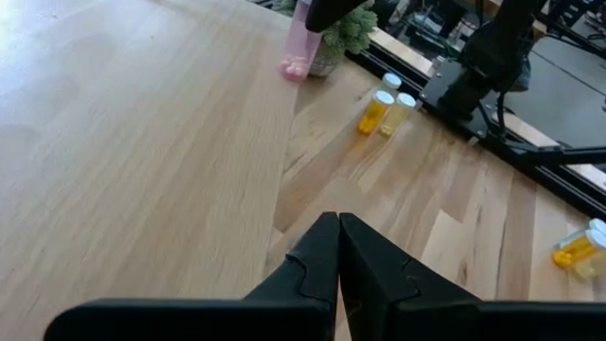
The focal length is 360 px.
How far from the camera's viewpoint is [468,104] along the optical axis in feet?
1.850

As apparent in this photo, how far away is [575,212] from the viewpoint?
55.0cm

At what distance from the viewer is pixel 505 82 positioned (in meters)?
0.530

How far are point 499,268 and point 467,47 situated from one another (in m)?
0.324

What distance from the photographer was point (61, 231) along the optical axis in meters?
0.147

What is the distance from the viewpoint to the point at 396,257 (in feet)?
0.240

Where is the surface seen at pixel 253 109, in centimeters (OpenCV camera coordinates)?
(-3.2, -3.9, 22.9)

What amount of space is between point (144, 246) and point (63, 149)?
0.209 ft

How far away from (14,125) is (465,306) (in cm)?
20.4

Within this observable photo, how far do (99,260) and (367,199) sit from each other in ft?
1.040

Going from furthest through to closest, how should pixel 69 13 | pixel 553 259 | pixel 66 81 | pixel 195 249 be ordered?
pixel 553 259, pixel 69 13, pixel 66 81, pixel 195 249

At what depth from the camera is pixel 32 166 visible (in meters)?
0.159

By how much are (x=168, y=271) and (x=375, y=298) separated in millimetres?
112

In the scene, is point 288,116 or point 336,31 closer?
point 288,116

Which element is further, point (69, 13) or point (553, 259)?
point (553, 259)

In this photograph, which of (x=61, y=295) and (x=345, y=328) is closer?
(x=61, y=295)

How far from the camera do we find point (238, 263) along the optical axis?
0.534ft

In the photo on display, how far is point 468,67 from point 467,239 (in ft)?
0.908

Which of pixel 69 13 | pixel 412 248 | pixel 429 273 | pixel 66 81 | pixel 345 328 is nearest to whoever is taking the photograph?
pixel 429 273

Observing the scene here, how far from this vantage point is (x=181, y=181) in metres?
0.179

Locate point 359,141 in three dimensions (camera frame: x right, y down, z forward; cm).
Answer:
(7.8, -3.9, 48.3)

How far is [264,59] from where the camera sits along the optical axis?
0.267 meters

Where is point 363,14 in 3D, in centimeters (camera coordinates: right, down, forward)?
(8.2, -21.2, 47.9)
